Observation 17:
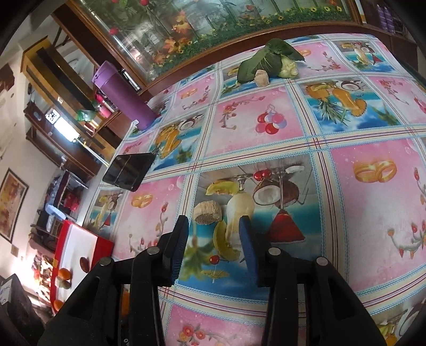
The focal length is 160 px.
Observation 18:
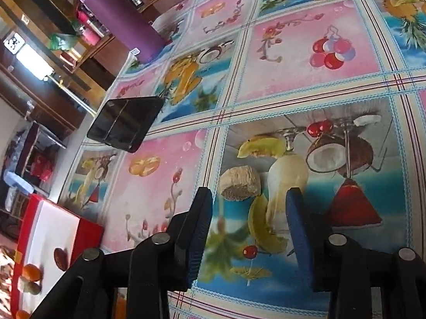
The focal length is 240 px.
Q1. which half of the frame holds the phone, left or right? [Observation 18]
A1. left

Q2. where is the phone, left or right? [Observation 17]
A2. left

